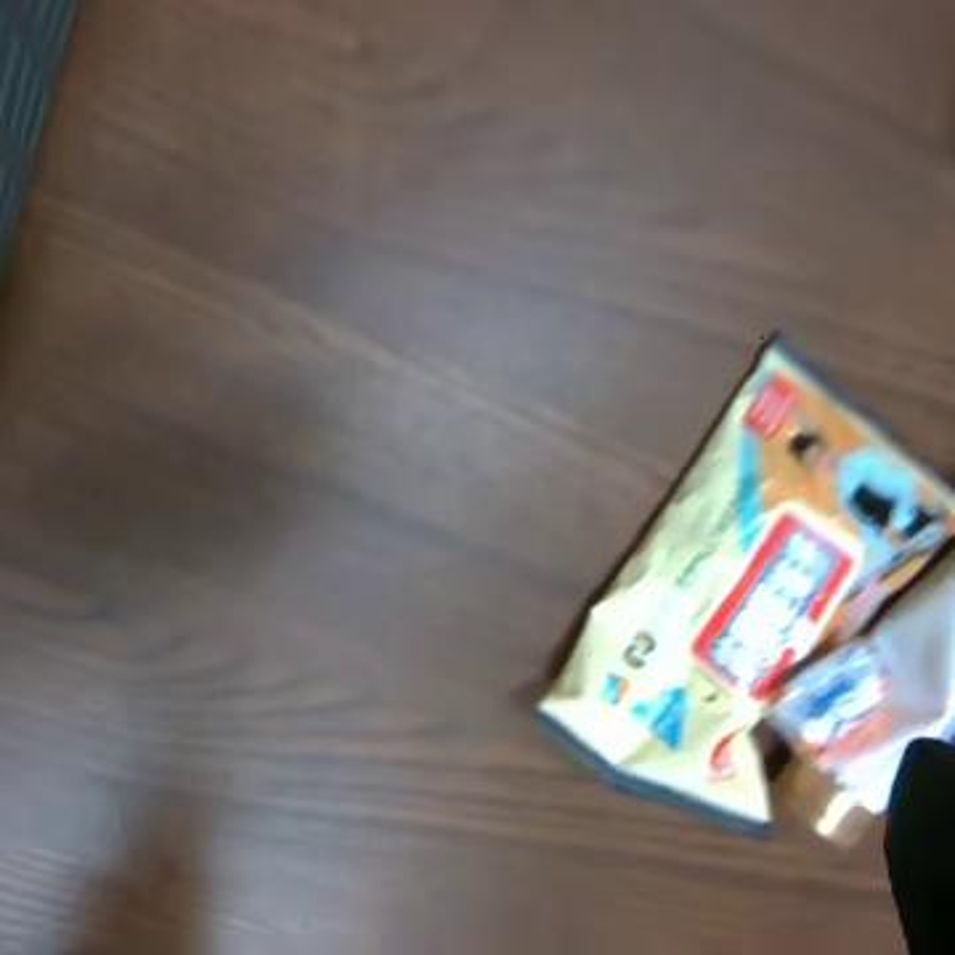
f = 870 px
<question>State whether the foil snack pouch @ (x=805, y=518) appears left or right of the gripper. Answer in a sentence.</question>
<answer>To grasp the foil snack pouch @ (x=805, y=518), the jaws have to slide right.</answer>
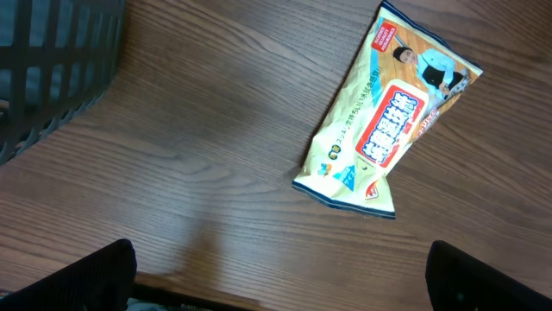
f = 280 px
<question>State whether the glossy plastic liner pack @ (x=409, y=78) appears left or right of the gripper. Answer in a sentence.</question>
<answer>To grasp the glossy plastic liner pack @ (x=409, y=78), the jaws have to slide right.</answer>
